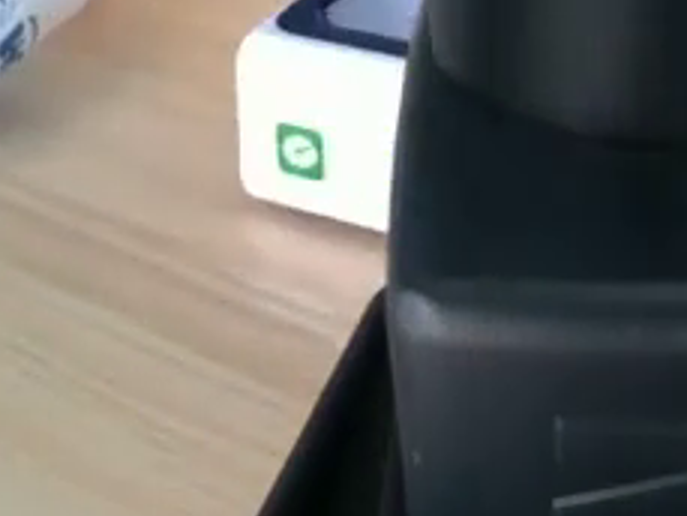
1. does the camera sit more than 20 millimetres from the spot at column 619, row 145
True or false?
True.
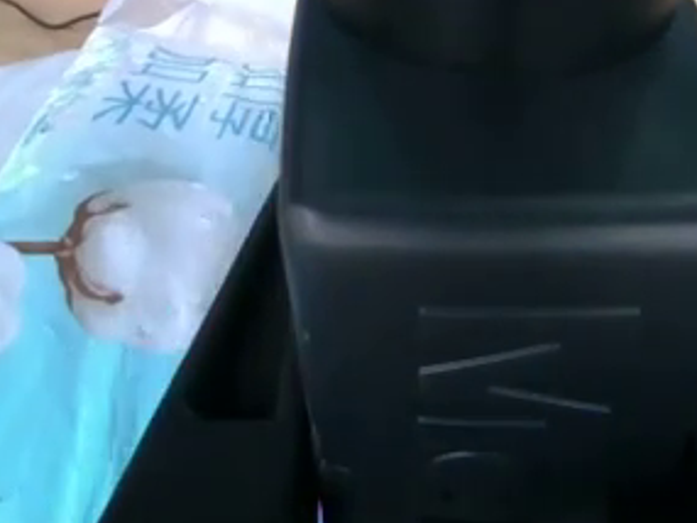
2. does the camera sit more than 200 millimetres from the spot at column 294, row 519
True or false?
False.
